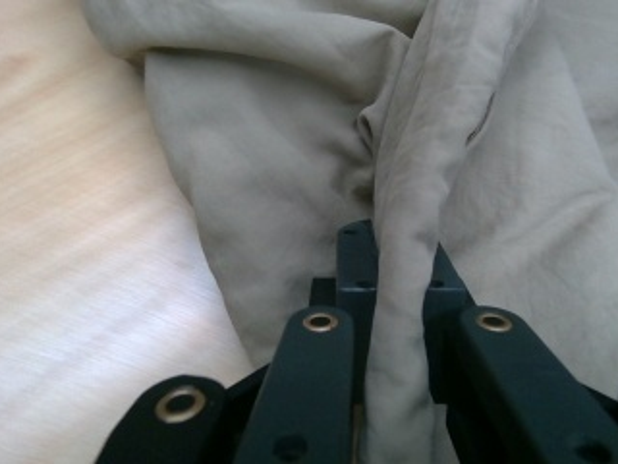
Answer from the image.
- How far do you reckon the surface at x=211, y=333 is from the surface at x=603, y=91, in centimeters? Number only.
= 15.5
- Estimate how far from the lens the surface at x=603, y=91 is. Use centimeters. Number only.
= 14.2
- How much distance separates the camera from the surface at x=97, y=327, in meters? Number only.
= 0.106
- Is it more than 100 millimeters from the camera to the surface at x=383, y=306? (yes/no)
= No
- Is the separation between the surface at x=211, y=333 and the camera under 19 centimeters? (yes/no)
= Yes
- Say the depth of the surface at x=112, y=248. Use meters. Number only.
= 0.115
